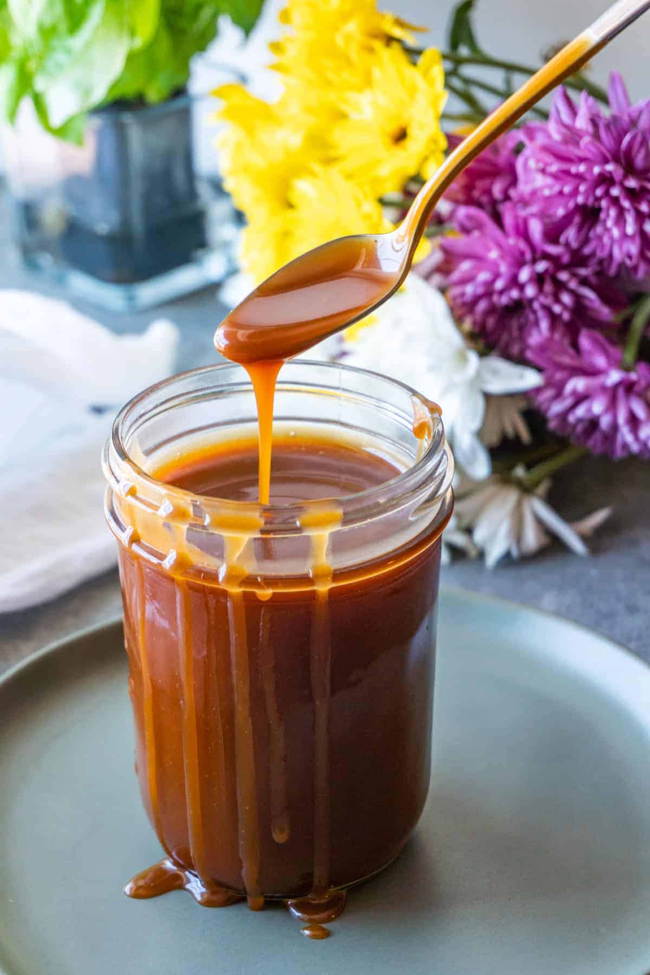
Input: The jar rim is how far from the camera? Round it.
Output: 34 centimetres.
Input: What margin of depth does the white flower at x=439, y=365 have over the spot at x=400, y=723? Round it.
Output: 12 centimetres.
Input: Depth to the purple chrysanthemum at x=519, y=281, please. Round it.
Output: 47 centimetres.
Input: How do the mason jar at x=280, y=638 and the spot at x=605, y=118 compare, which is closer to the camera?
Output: The mason jar at x=280, y=638.
